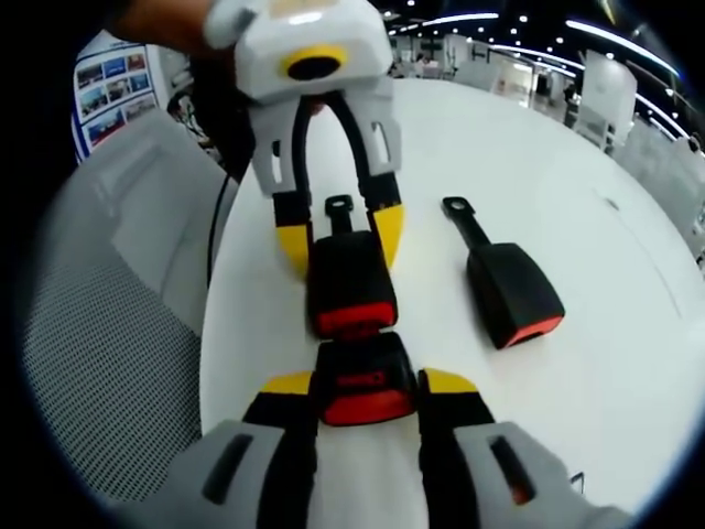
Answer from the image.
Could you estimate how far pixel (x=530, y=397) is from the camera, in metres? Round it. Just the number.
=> 0.10
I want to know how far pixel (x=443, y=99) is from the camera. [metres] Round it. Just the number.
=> 0.61
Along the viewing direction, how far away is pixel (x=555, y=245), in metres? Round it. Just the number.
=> 0.17
